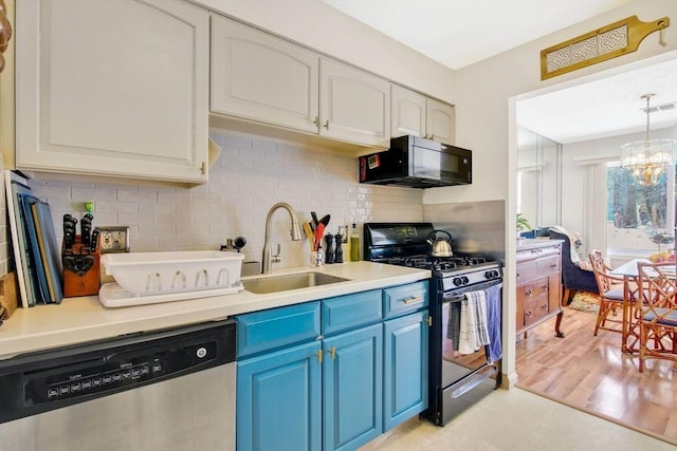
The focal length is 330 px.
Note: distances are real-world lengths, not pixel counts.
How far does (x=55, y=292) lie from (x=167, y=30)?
1.11 m

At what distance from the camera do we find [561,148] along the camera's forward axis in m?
5.68

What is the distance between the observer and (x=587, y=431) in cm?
192

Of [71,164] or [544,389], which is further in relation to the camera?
[544,389]

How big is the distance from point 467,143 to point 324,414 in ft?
7.15

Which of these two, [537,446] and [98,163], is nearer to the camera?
[98,163]

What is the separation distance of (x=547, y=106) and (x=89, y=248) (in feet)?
14.4

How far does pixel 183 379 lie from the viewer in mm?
1093

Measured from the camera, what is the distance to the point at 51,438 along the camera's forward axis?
910mm

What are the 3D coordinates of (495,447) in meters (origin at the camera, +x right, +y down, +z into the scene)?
(0.84, 1.19, 1.79)

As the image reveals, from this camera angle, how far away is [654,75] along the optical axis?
9.81 ft

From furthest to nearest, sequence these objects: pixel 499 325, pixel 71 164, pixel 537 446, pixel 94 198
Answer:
1. pixel 499 325
2. pixel 537 446
3. pixel 94 198
4. pixel 71 164

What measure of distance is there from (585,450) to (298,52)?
2.59 meters

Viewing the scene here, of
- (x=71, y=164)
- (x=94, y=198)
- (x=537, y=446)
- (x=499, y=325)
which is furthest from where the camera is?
(x=499, y=325)

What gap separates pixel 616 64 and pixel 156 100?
7.96 feet

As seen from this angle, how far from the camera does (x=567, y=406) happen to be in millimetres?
2172

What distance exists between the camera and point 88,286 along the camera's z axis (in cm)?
132

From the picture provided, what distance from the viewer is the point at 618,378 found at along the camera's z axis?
2533mm

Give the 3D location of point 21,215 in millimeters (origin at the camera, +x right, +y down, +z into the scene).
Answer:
(-1085, -33, 1146)

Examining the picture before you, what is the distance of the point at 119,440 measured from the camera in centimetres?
100

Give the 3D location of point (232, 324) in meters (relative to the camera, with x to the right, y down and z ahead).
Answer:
(-0.38, 0.36, 1.20)

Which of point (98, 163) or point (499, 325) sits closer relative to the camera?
point (98, 163)

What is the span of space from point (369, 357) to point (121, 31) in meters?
1.75
